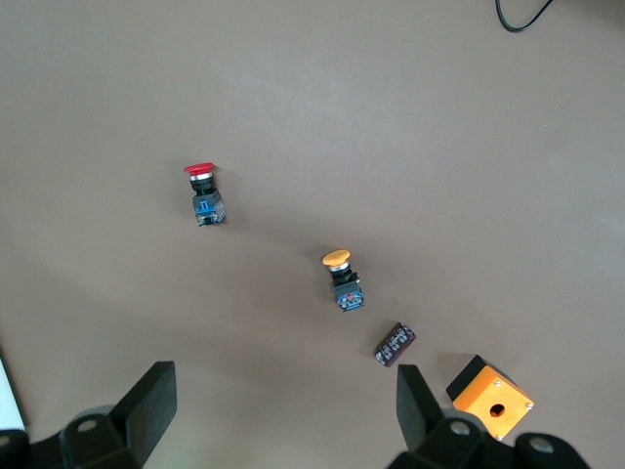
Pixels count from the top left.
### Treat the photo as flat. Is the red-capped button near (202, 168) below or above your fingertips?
above

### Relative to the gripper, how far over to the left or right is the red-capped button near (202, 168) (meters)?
0.128 m to the left

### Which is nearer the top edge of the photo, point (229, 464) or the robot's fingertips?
the robot's fingertips

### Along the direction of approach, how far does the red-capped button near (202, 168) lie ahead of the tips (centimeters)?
32.9 cm

